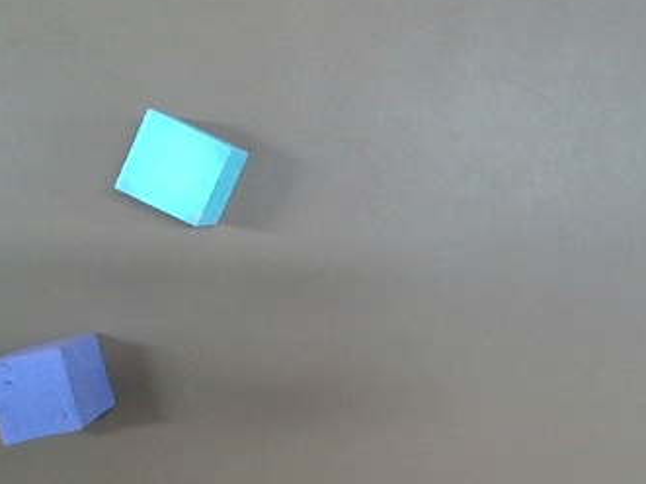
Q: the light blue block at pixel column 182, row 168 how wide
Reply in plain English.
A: Side to side, the width of the light blue block at pixel column 182, row 168 is about 7.3 centimetres.
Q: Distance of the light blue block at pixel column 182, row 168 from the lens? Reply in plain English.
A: The image puts the light blue block at pixel column 182, row 168 at a depth of 50.7 centimetres.
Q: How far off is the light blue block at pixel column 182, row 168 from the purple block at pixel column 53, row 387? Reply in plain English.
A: The direct distance between the purple block at pixel column 53, row 387 and the light blue block at pixel column 182, row 168 works out to 17.6 centimetres.
